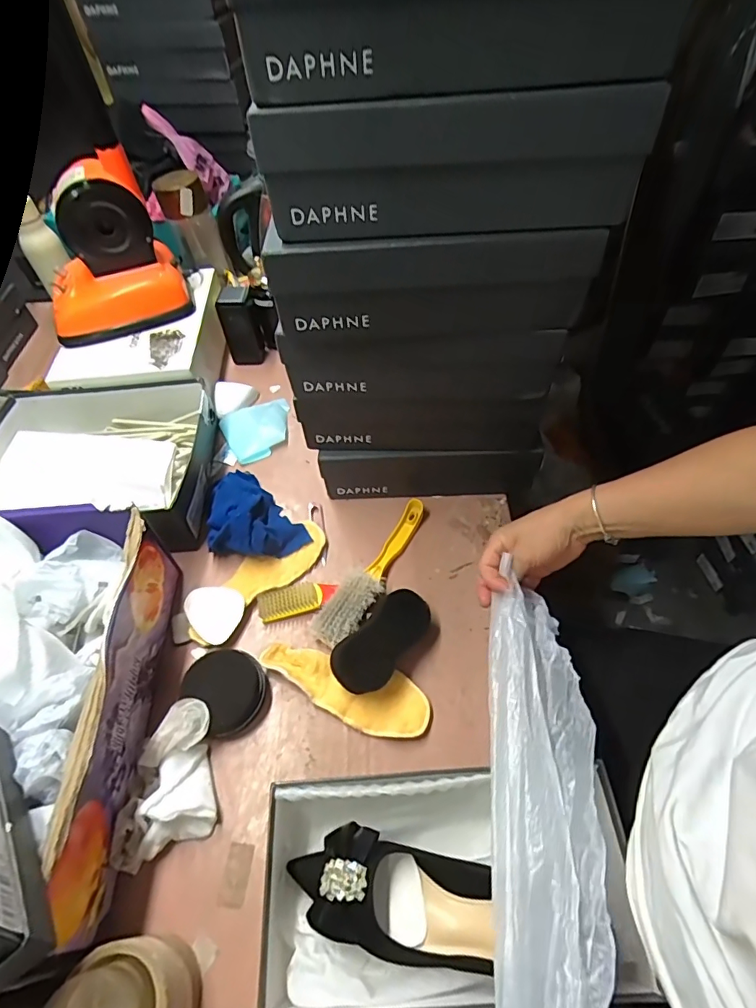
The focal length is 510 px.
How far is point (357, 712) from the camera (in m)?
0.563
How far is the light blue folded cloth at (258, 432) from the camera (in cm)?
82.3
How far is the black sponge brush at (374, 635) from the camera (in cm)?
58.9
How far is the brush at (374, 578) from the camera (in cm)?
65.0
